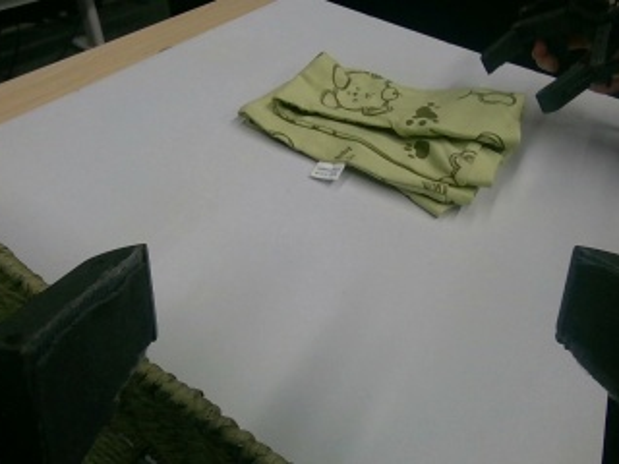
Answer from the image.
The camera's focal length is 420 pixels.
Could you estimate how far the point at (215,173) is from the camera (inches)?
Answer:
13.9 in.
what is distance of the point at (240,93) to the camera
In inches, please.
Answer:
17.3 in.
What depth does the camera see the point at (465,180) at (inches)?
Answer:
13.3 in.
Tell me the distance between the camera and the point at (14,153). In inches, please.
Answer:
13.6 in.
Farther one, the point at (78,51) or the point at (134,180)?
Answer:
The point at (78,51).
